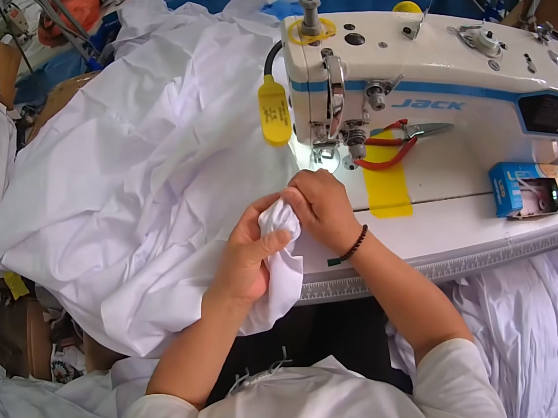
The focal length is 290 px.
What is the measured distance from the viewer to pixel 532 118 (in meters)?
0.221

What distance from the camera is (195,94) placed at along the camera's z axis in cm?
49.9

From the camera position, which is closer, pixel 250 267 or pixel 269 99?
pixel 269 99

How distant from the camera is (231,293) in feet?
0.995

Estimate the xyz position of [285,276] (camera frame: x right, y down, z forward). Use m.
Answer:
(0.007, 0.075, 0.323)

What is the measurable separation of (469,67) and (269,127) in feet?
0.633

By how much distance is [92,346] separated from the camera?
55.4cm

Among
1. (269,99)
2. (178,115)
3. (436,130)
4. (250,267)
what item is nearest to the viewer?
(269,99)

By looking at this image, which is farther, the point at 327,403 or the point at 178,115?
the point at 178,115

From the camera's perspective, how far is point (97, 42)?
704 millimetres

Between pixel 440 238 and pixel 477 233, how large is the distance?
0.222ft

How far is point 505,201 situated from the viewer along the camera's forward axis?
0.341 metres

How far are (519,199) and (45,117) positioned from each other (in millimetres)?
1060

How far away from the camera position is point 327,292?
380mm

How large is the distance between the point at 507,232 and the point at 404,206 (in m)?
0.185

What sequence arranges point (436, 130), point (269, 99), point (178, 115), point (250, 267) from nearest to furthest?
point (269, 99) → point (250, 267) → point (436, 130) → point (178, 115)

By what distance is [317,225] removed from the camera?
0.317 m

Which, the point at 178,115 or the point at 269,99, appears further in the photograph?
the point at 178,115

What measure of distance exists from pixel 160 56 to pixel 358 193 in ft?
1.732

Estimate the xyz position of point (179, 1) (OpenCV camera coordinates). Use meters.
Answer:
(-0.297, -0.629, 0.681)

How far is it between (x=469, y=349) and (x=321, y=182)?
0.862 ft

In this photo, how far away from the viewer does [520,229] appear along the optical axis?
35.2 cm

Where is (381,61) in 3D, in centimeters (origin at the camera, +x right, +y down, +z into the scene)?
(8.3, -12.0, 20.5)
